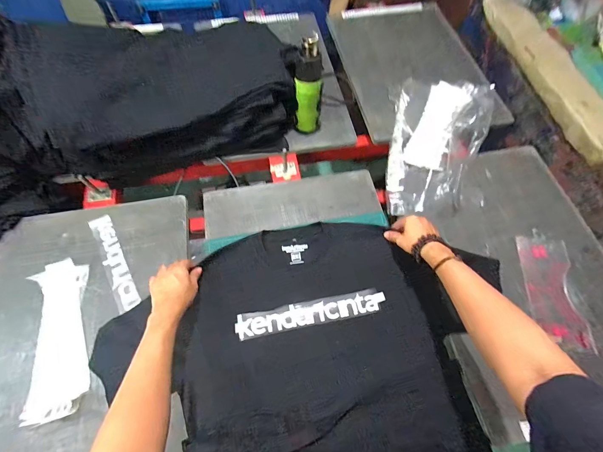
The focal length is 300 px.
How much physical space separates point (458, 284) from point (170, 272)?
0.53 meters

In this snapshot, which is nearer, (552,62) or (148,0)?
(552,62)

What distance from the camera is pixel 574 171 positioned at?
1210 mm

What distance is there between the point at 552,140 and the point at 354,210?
1.13 m

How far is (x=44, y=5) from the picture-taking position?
160.7cm

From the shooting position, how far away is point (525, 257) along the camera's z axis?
2.320 feet

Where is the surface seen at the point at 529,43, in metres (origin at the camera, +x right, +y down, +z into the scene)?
(1.096, -0.881, 1.423)

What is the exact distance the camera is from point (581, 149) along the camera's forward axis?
1192mm

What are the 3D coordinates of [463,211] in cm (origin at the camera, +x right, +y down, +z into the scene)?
(42.7, -3.7, 77.8)

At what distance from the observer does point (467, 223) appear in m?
0.77

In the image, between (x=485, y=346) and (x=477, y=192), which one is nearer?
(x=485, y=346)

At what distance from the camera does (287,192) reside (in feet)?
2.56

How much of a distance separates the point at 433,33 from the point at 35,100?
1.29 m

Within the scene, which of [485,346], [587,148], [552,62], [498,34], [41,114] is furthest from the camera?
[498,34]

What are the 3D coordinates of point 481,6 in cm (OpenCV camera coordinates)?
(102.3, -124.9, 168.2)

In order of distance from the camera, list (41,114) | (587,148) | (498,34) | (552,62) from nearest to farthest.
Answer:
1. (41,114)
2. (587,148)
3. (552,62)
4. (498,34)

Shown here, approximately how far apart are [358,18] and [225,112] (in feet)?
2.56

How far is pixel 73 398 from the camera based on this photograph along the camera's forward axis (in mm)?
566

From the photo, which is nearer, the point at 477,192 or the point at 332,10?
the point at 477,192

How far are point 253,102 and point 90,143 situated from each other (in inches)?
16.81

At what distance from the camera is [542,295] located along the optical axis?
66.4 cm

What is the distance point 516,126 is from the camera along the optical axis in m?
1.43

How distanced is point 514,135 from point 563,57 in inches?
14.47
